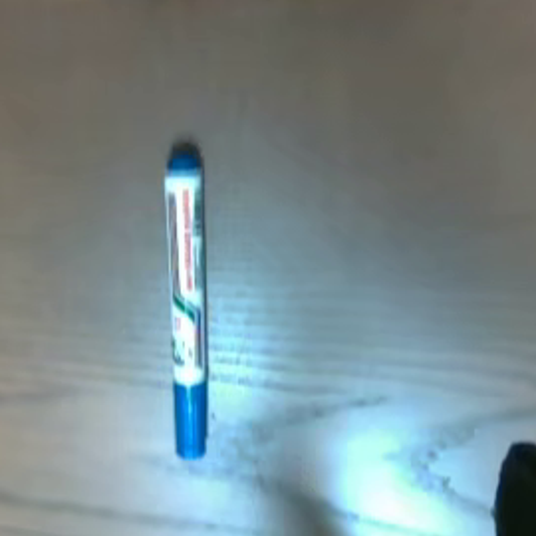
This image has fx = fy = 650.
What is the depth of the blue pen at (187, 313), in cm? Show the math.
Physical size ~ 14.6 cm
Endpoints: (182, 143), (193, 457)
Size in the image = sqrt((193 - 182)**2 + (457 - 143)**2) = 314 px
Depth = focal length * physical size / size in the image = 650 * 14.6 / 314 = 30.2 cm
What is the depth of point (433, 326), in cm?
28.9
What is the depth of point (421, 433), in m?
0.301
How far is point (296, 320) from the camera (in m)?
0.296
